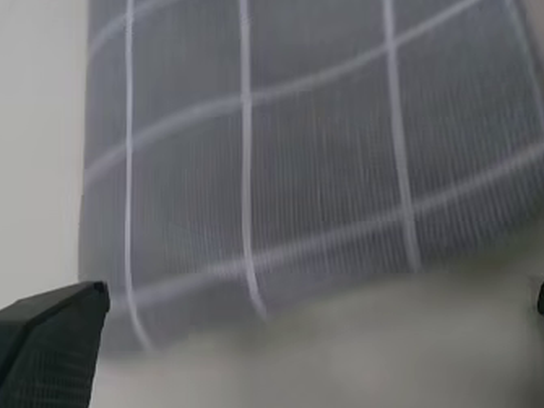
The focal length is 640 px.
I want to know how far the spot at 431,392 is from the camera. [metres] The camera is 0.105 metres from the spot at 431,392.
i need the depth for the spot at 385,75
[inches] Somewhere near 4.7 inches.
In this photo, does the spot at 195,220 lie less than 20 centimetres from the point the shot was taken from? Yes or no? Yes.
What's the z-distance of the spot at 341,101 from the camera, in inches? 4.9 inches from the camera.
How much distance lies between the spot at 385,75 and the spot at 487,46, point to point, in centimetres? Estimated: 1.9 centimetres.
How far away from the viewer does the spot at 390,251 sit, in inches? About 4.3 inches from the camera.
